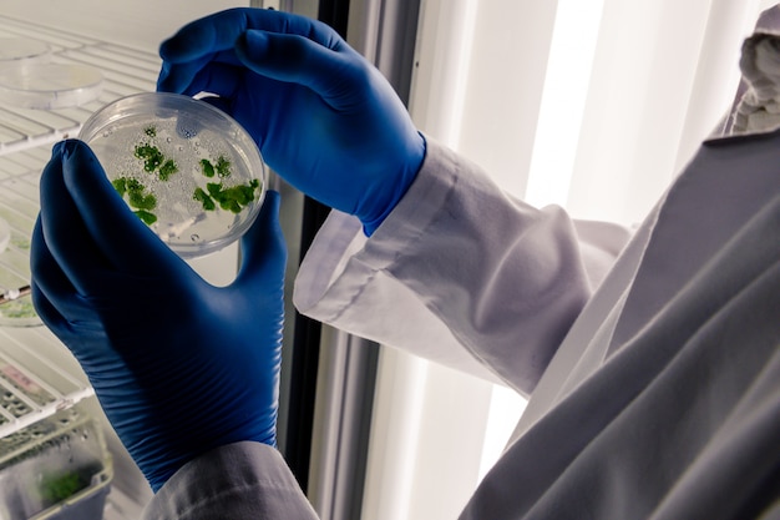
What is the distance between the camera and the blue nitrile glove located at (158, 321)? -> Around 60.0 cm.
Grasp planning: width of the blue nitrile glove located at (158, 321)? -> Something like 12.1 cm.
